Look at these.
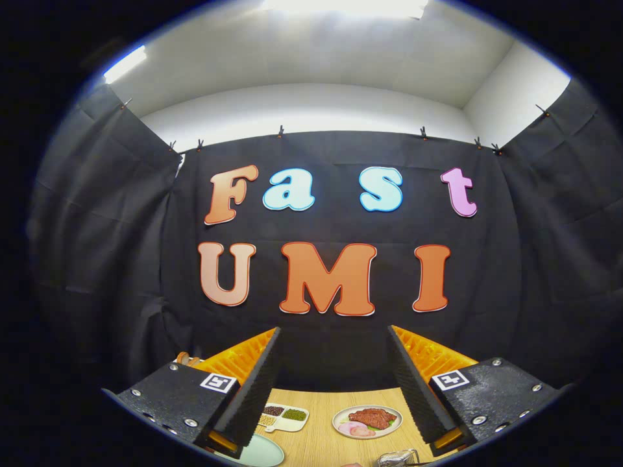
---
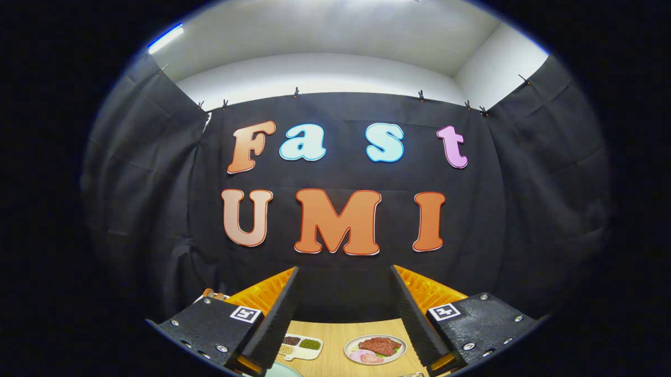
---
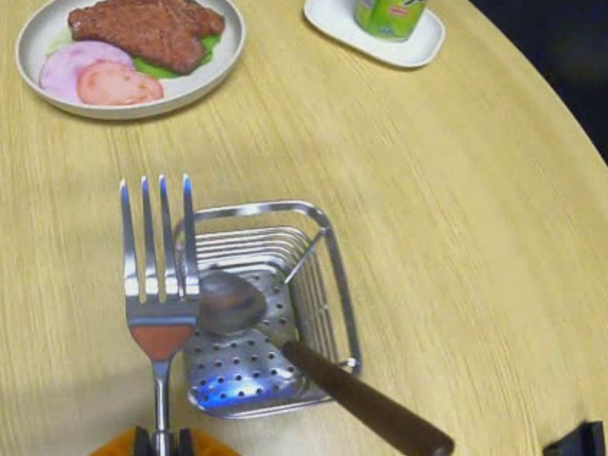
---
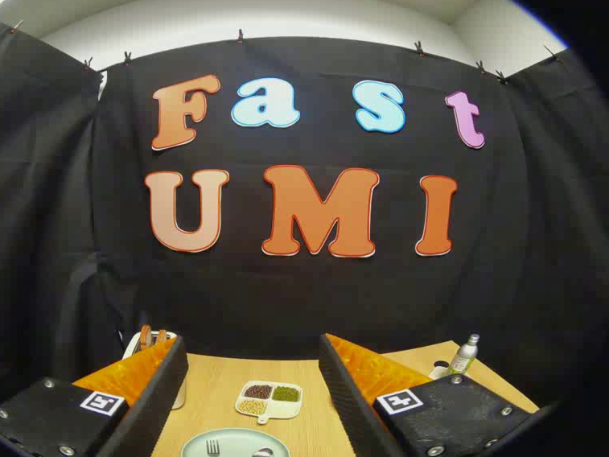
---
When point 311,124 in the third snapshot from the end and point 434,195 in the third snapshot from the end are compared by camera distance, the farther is point 311,124 in the third snapshot from the end.
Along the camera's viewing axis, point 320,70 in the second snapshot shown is 111.5 cm out.
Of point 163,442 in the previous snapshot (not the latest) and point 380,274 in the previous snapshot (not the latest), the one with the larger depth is point 380,274 in the previous snapshot (not the latest).
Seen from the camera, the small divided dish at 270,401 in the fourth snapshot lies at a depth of 52.9 cm.
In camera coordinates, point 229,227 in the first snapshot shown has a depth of 90.4 cm.
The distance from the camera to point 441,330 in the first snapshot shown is 64.9 cm.
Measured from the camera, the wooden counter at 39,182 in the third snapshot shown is 30.8 cm away.
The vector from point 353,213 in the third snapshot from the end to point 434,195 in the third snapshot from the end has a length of 38.2 cm.
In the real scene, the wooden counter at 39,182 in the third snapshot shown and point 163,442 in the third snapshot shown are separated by 26.6 cm, point to point.
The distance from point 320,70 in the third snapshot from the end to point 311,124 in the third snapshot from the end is 71.5 cm.
